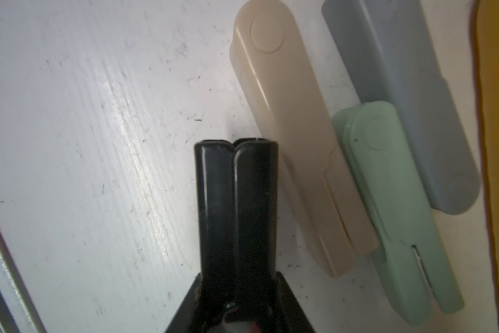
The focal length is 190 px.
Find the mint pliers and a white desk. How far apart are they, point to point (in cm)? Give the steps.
Mint pliers: at (383, 204), depth ≈ 10.9 cm
White desk: at (84, 150), depth ≈ 10.9 cm
Offset across the image ≈ 17.1 cm
Depth offset = 10.9 − 10.9 = 0.0 cm
Straight-line distance = √(offset across the image² + depth offset²) = √(17.1² + 0.0²) = 17.1 cm
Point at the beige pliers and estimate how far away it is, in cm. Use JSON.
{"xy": [290, 144], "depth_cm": 9.7}
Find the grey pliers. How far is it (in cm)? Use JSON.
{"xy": [399, 90], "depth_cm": 10.1}
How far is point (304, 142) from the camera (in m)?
0.097
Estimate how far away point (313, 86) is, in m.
0.094
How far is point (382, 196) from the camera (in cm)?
10.8
